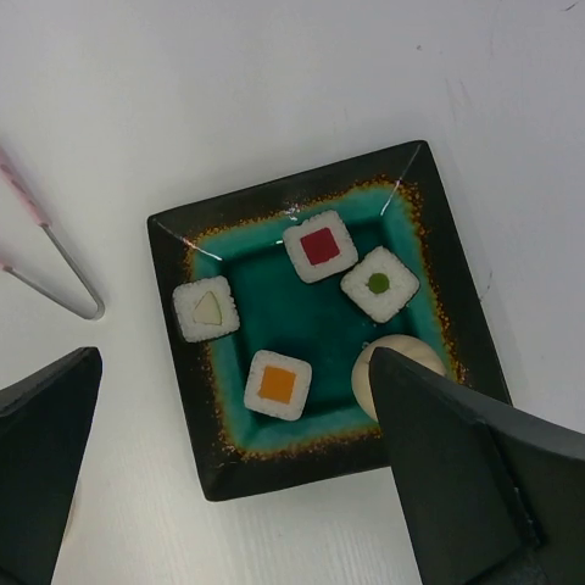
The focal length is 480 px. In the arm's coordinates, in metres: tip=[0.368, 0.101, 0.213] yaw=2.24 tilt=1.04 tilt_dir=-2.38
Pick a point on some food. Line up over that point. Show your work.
Food: at (277, 384)
Spot straight below the gripper: (276, 369)
Error right in the picture ≈ 0.000 m
Error up in the picture ≈ -0.010 m
Picture right, in the arm's axes = (cos(yaw), sin(yaw)) = (cos(2.24), sin(2.24)) = (-0.620, 0.784)
Picture up, in the arm's axes = (-sin(yaw), cos(yaw)) = (-0.784, -0.620)
Move = error right × picture right + error up × picture up = 0.000 × (-0.620, 0.784) + (-0.010) × (-0.784, -0.620) = (0.008, 0.006) m
Goal = tip + move = (0.368, 0.101) + (0.008, 0.006) = (0.376, 0.107) m
Length of the move = √(0.008² + 0.006²) = 0.010 m
Lined up before the move (within 0.02 m)? 0.010 < 0.02, so yes
